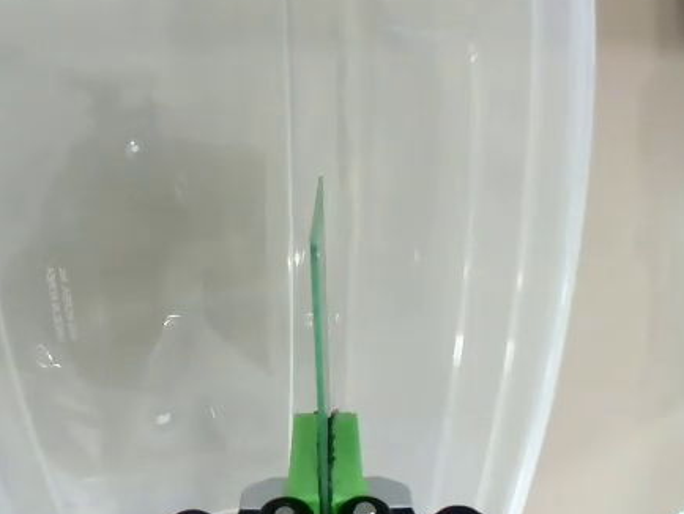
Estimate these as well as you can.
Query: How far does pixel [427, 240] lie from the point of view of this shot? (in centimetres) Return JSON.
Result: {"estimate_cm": 24.9}
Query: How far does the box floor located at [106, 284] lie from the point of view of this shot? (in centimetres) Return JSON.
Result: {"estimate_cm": 19.9}
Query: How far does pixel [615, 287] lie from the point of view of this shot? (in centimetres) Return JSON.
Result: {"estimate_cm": 31.6}
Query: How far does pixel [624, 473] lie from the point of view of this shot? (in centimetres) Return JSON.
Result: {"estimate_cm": 40.2}
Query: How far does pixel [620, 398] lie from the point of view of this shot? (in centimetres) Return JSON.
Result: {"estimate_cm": 35.8}
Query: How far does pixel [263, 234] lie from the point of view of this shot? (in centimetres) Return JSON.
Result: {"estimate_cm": 21.8}
